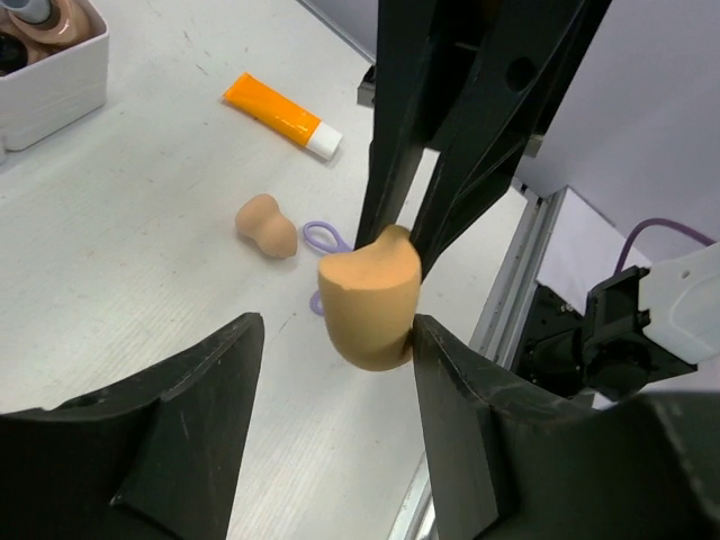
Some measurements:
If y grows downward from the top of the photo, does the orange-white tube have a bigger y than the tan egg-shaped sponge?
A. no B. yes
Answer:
A
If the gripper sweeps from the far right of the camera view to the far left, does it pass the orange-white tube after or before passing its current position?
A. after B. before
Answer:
A
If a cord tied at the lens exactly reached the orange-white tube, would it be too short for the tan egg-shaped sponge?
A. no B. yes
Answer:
A
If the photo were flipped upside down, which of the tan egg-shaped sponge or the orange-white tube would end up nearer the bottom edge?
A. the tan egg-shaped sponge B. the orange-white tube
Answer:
B
